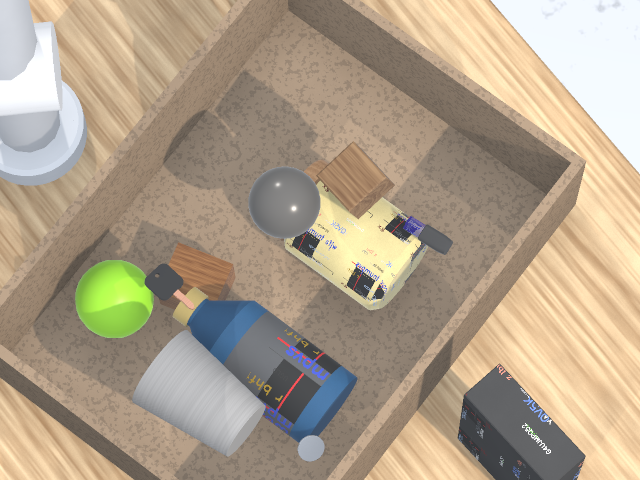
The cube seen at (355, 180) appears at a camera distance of 2.2 m.
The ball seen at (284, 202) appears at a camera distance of 2.2 m.
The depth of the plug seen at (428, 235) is 2.2 m.
